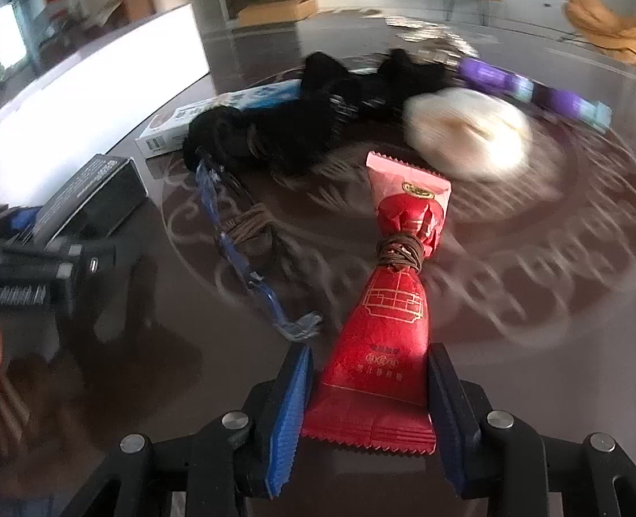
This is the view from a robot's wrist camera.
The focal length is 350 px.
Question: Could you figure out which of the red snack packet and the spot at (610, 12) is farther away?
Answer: I think the spot at (610, 12).

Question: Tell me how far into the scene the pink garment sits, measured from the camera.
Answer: I can't find the pink garment in this picture.

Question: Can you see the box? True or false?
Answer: true

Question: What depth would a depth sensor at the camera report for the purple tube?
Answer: 8.1 in or so.

